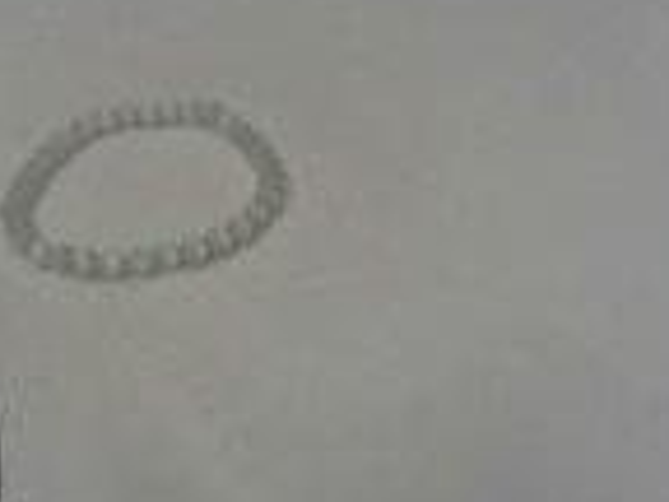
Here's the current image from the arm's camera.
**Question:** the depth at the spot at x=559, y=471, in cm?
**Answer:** about 17.2cm

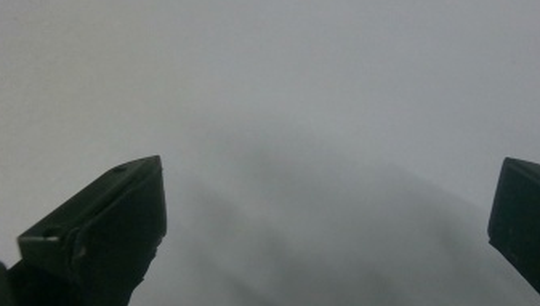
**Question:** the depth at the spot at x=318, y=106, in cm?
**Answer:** about 16.9cm

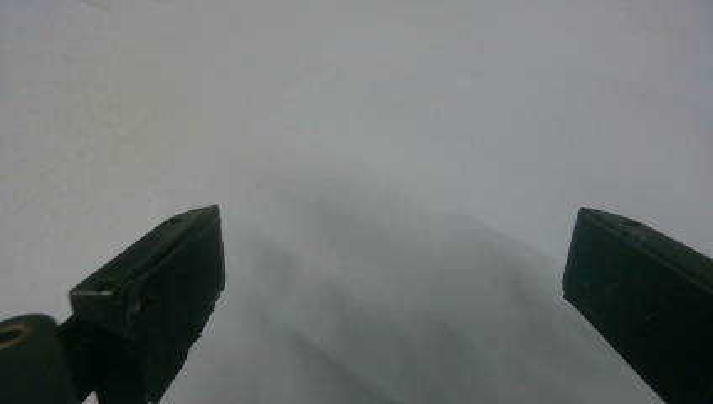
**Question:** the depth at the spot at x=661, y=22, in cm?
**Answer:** about 22.9cm

